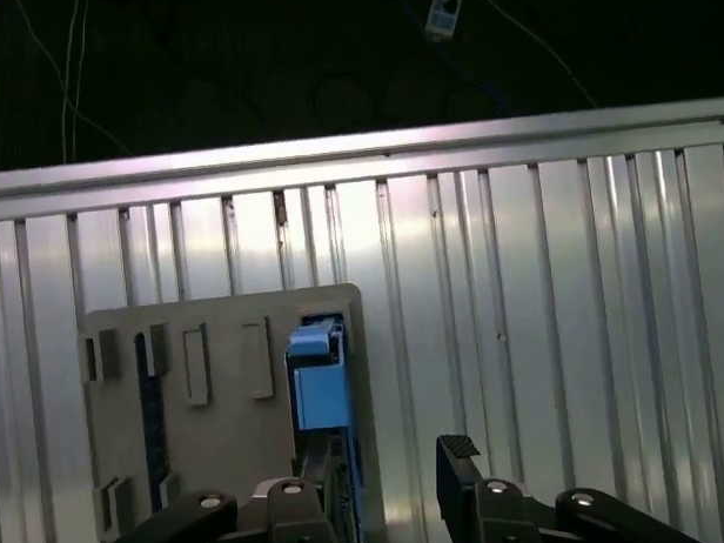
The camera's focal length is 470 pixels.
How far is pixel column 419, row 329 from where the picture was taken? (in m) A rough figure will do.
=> About 0.36 metres
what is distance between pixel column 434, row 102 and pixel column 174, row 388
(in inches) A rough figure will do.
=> About 42 inches
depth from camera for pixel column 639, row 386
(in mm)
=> About 361 millimetres
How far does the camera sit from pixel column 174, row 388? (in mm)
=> About 342 millimetres
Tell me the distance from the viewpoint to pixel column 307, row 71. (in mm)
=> About 1193 millimetres
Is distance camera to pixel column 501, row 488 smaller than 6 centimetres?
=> No
